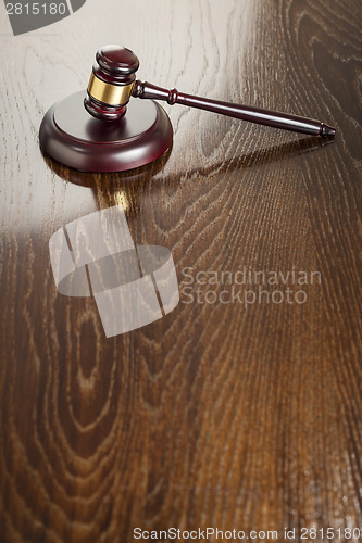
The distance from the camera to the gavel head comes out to 0.759 m.
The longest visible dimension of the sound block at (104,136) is 0.106 m.
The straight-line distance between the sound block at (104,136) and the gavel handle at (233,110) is 0.116 m.
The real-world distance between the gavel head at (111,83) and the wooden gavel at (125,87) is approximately 0.013 m.
